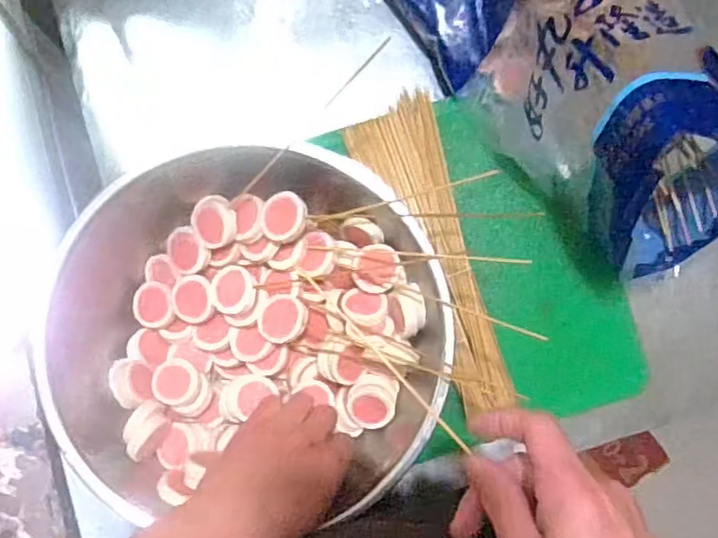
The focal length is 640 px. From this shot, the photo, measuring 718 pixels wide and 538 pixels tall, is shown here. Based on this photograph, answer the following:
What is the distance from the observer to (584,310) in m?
0.600

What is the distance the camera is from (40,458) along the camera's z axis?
0.507m

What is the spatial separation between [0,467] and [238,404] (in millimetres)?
190

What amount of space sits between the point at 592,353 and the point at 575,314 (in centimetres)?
4.1

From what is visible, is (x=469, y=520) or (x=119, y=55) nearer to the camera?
(x=469, y=520)

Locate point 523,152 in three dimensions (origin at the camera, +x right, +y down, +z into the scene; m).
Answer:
(0.154, -0.109, 0.597)

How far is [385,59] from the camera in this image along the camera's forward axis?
2.074ft

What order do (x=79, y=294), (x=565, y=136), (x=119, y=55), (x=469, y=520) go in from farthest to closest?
1. (x=119, y=55)
2. (x=565, y=136)
3. (x=79, y=294)
4. (x=469, y=520)

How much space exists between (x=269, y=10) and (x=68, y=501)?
1.580 ft

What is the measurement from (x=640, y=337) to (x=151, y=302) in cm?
45.6

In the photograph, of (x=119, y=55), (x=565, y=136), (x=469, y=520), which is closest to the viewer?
(x=469, y=520)

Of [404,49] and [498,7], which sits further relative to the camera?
[404,49]

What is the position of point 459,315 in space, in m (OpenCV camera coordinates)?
(0.093, 0.043, 0.588)

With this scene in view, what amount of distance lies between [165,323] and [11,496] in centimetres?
17.8

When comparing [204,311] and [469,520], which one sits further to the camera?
[204,311]

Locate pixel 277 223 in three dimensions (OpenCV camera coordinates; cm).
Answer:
(-6.5, -3.6, 51.5)

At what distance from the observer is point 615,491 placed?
0.321m

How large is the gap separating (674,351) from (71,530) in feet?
1.862

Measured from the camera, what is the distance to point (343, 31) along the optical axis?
64.0 cm

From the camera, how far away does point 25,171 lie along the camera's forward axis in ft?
1.759

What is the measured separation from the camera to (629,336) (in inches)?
23.52

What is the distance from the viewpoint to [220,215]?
52.0cm

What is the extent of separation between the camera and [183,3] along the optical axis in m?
0.636
